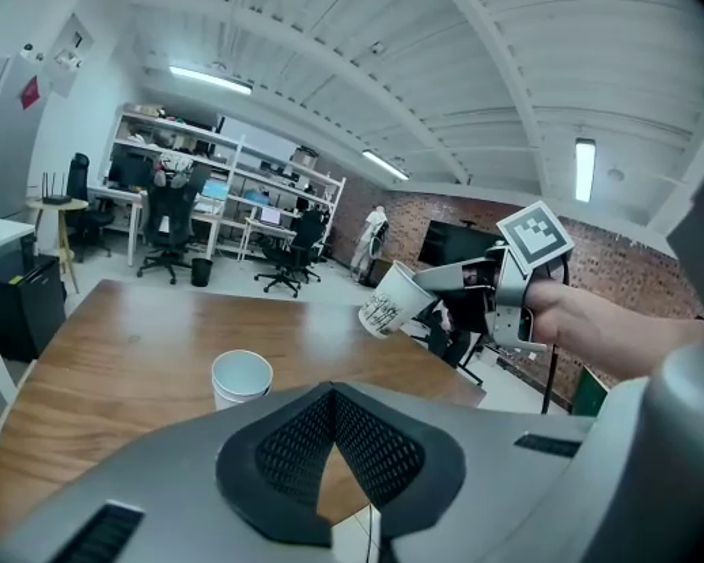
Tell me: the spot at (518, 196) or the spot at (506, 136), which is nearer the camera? spot at (506, 136)
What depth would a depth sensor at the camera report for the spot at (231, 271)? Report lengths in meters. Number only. 2.55
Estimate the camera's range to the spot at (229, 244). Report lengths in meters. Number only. 3.18
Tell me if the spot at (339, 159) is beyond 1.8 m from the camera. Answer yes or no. yes
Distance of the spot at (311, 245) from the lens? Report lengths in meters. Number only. 2.65
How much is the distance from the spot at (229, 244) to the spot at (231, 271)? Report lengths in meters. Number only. 0.95
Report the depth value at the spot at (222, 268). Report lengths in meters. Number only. 2.50
